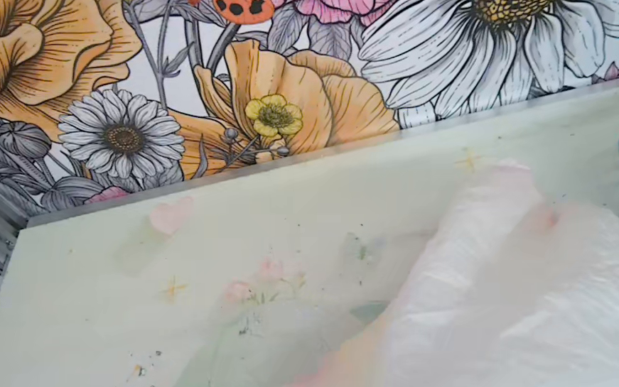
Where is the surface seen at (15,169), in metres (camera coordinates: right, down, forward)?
(-0.323, -0.023, 0.586)

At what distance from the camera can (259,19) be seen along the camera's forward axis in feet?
1.535

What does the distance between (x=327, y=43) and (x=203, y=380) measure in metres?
0.321

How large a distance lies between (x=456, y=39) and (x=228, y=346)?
0.365 meters

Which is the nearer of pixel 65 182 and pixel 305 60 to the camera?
pixel 305 60

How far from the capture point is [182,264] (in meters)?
0.521

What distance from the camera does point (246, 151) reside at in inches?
23.20

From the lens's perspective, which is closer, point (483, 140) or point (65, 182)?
point (483, 140)

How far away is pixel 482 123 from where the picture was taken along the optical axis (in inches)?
20.37

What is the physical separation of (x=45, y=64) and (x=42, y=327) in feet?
0.799

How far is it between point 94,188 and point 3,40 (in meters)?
0.190

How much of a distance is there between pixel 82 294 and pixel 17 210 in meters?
0.170

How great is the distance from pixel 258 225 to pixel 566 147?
0.333 meters

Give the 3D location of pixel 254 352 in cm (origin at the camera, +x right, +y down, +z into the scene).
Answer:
(-4.7, 13.6, 43.8)

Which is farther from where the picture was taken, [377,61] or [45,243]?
[45,243]

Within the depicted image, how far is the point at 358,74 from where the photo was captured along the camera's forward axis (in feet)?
1.700

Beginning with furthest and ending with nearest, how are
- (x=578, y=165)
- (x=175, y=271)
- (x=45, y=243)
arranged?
(x=45, y=243), (x=175, y=271), (x=578, y=165)

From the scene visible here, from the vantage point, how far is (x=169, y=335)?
47.4 cm

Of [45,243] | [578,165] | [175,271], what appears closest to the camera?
[578,165]

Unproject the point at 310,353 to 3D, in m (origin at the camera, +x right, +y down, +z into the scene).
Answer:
(0.003, 0.134, 0.422)

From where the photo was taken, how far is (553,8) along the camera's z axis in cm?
46.8

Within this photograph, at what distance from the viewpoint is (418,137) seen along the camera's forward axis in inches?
20.84

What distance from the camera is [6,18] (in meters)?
0.459
